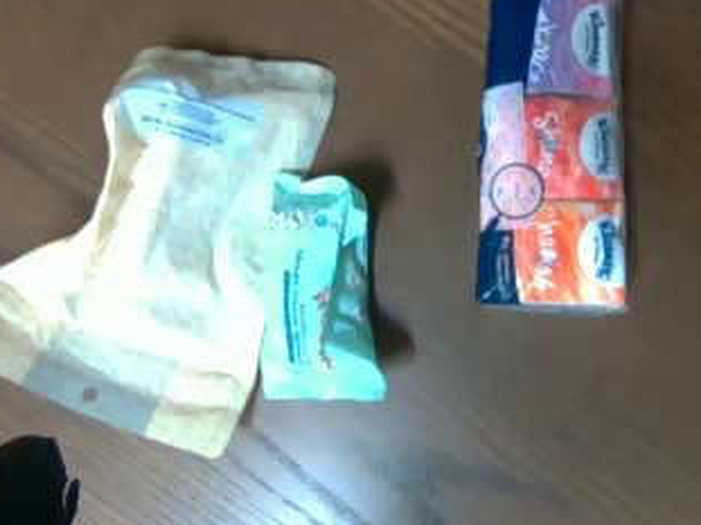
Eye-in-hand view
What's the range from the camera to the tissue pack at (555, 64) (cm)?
36.8 centimetres
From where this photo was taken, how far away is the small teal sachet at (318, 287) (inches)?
15.1 inches
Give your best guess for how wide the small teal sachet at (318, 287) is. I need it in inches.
2.4 inches
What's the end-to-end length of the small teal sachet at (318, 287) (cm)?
12.1 centimetres
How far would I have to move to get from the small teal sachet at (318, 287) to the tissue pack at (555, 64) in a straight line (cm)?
16.6 centimetres
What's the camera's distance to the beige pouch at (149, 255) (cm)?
39.5 centimetres
